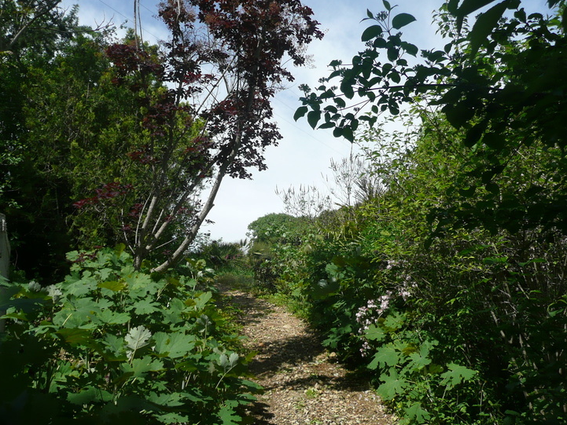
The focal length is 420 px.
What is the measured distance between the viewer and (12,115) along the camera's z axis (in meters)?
9.22

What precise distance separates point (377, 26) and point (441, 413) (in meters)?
2.81

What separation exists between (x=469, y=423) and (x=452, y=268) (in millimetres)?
1141

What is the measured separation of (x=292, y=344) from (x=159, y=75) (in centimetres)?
398

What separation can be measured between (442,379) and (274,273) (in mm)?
7473

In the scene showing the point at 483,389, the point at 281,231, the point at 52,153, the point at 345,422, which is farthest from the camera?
the point at 281,231

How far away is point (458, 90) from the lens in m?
1.33

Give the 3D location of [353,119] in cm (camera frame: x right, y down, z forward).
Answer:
(30, -40, 180)

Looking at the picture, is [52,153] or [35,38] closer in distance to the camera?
[52,153]

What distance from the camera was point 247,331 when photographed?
6.71 m

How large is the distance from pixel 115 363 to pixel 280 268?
783 centimetres

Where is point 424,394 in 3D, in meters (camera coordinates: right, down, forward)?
(1.07, 1.39, 3.24)

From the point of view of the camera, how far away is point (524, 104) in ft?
4.31

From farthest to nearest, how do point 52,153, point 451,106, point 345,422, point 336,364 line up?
point 52,153 → point 336,364 → point 345,422 → point 451,106

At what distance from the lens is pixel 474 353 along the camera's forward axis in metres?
3.60

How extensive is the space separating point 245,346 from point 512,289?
3.64m

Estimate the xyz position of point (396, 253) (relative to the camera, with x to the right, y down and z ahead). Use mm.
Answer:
(944, 342, 3541)

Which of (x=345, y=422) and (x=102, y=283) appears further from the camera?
(x=345, y=422)

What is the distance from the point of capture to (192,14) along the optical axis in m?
5.29

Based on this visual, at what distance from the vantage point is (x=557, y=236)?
2.00 m

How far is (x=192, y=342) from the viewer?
2.28 m

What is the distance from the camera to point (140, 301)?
9.77ft

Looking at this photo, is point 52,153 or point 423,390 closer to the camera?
point 423,390
